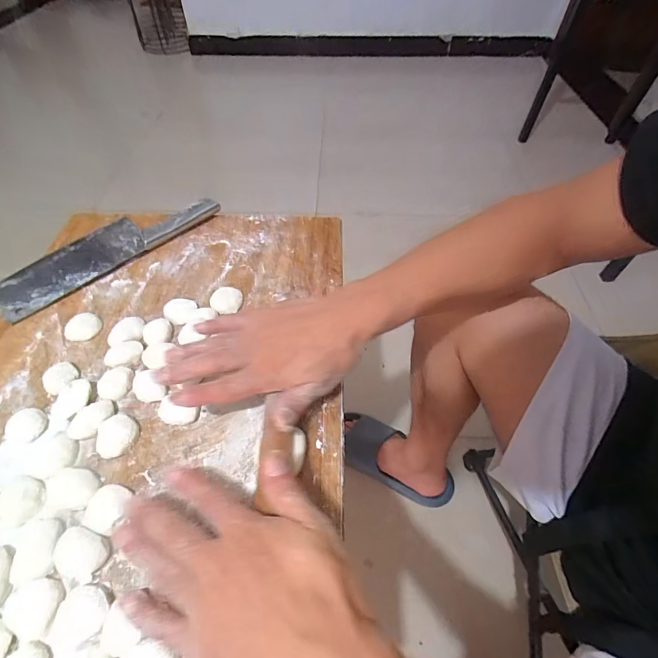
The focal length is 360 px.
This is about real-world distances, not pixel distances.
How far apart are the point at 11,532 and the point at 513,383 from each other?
1.651ft

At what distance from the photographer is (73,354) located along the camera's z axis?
38.9 cm

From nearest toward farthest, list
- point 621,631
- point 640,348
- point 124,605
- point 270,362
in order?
1. point 124,605
2. point 270,362
3. point 621,631
4. point 640,348

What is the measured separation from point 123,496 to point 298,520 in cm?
16.1

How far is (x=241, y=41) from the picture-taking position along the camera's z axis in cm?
222.4

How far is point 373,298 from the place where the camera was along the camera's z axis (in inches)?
13.10

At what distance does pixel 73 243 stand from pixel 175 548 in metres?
0.432

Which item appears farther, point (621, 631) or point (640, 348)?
point (640, 348)

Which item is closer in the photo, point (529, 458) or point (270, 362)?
point (270, 362)

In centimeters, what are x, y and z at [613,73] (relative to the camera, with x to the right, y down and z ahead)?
(109.8, -98.6, 140.2)

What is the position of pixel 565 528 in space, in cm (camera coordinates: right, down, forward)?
(28.5, 23.9, 43.6)

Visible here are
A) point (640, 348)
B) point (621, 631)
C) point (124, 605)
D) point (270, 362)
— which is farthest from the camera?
point (640, 348)

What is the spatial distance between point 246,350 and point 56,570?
0.695ft

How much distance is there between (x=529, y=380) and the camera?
42.8 centimetres

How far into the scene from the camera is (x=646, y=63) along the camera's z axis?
54.08 inches

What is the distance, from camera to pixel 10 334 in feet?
1.322

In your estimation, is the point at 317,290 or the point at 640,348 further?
the point at 640,348

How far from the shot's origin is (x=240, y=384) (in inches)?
12.21

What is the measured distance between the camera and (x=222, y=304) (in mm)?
421

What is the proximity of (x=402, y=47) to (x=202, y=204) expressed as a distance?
242.6 cm

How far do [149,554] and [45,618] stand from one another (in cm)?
9.1

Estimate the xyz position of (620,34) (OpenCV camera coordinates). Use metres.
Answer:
(1.036, -1.046, 1.289)

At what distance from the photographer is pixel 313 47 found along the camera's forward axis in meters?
2.240
